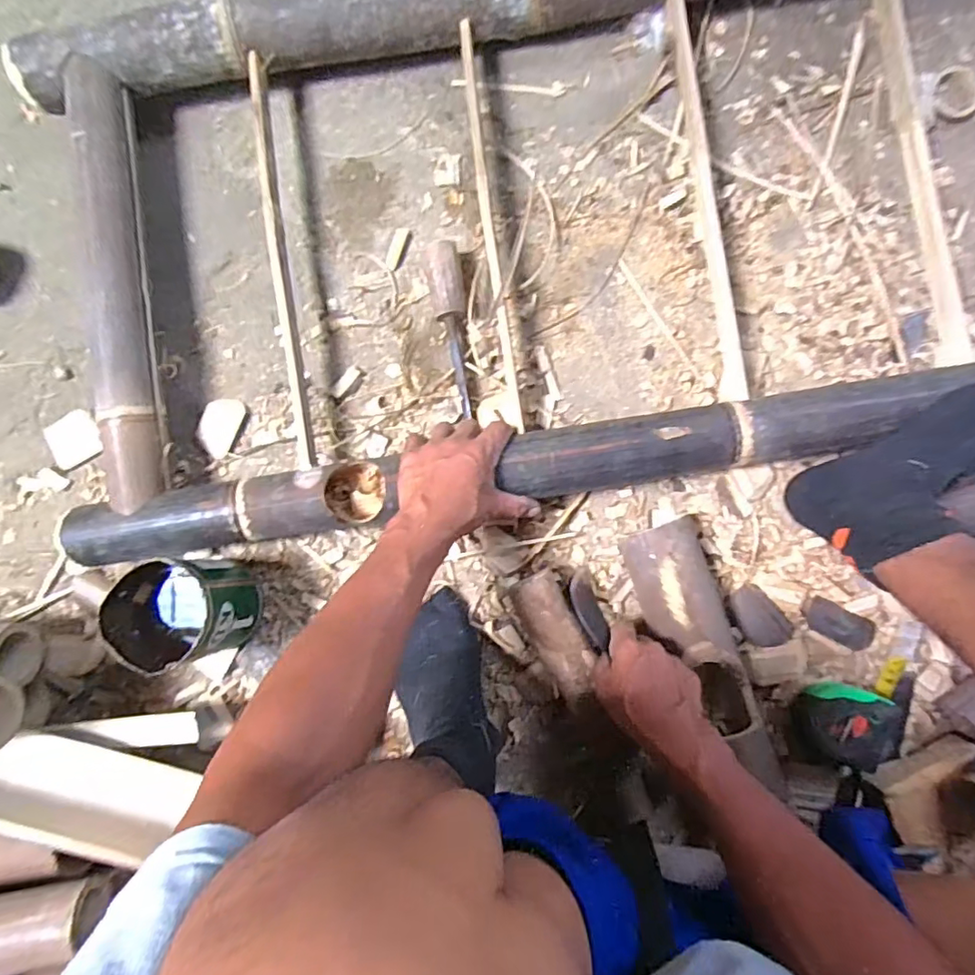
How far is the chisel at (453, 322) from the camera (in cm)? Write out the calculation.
Edge pixels: (439, 241), (469, 418)
Real span ≈ 19.9 cm
Apparent span = √((469 - 439)² + (418 - 241)²) = 180 px
Focal length ≈ 550 px
Depth = focal length · real span / apparent span = 550 · 19.9 / 180 = 60.8 cm
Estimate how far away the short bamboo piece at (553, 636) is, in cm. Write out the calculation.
Edge pixels: (527, 577), (584, 698)
Real span ≈ 14.1 cm
Apparent span = √((584 - 527)² + (698 - 577)²) = 134 px
Depth = focal length · real span / apparent span = 550 · 14.1 / 134 = 57.9 cm
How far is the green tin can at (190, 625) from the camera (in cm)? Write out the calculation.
Edge pixels: (100, 638), (258, 584)
Real span ≈ 17.1 cm
Apparent span = √((258 - 100)² + (638 - 584)²) = 167 px
Depth = focal length · real span / apparent span = 550 · 17.1 / 167 = 56.3 cm
